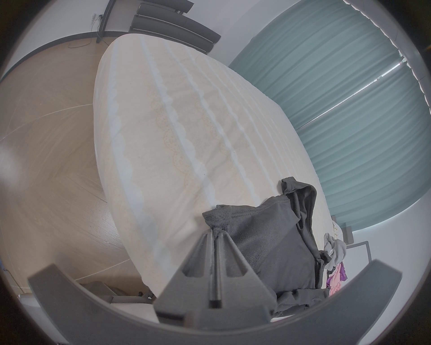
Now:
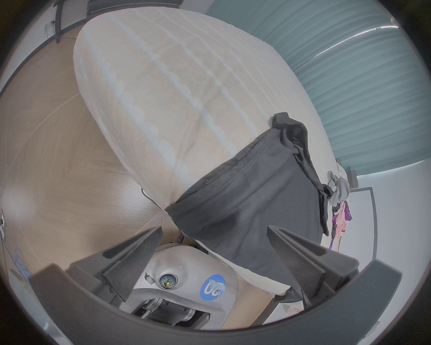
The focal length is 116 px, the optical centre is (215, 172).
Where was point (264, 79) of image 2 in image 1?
[272, 142]
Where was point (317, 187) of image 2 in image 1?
[314, 255]
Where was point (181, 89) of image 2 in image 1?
[185, 147]
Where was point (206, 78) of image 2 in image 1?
[216, 137]
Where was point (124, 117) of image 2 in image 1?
[109, 166]
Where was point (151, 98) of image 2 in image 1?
[146, 151]
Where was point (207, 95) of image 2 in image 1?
[214, 159]
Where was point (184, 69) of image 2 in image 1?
[194, 123]
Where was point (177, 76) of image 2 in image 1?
[185, 129]
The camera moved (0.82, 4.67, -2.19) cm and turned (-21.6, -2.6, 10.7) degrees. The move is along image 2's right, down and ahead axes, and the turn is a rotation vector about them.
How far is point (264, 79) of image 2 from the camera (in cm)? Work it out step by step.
Same point in image 1: (272, 142)
Lens distortion: too large to triangulate
Estimated depth ≈ 28.7 cm
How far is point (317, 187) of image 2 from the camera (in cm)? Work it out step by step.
Same point in image 1: (314, 255)
Lens distortion: too large to triangulate
Estimated depth ≈ 34.3 cm
